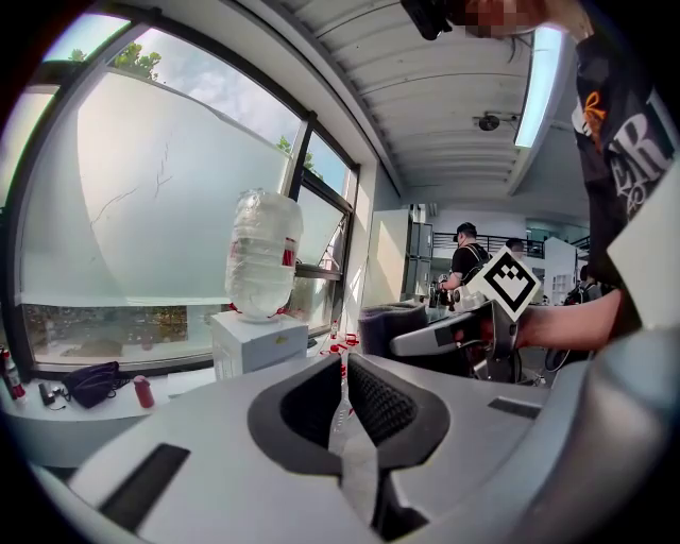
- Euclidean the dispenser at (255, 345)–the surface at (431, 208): 6.8 m
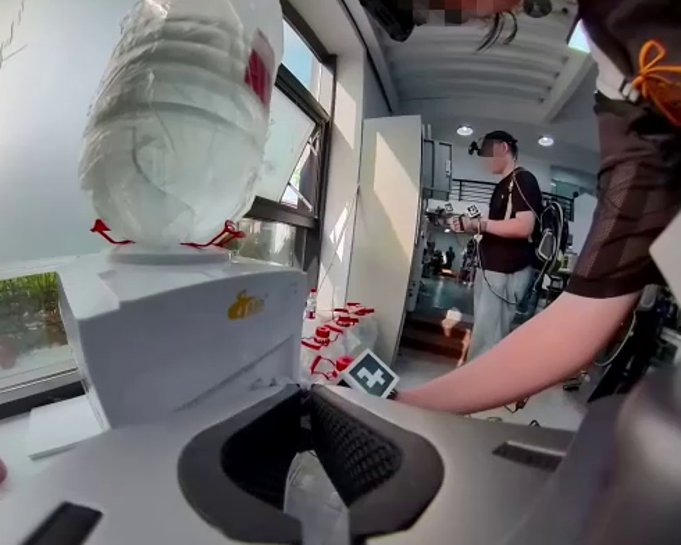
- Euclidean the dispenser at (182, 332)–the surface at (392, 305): 1.4 m
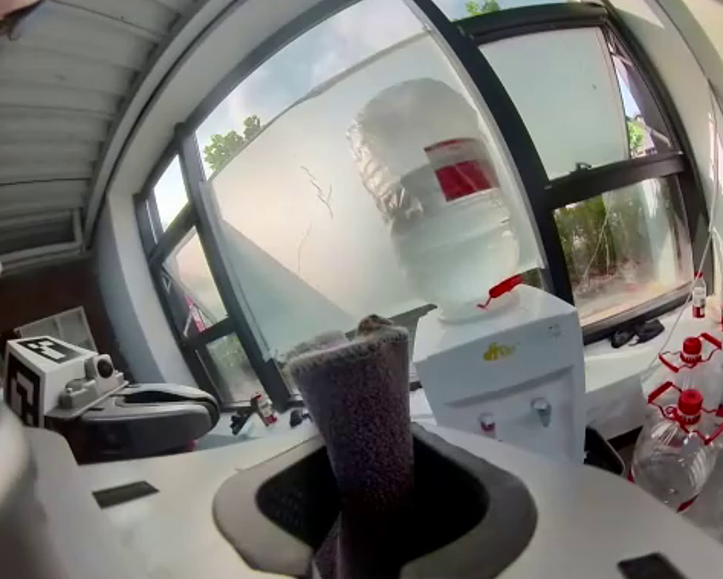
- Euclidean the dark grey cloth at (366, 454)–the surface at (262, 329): 1.6 m
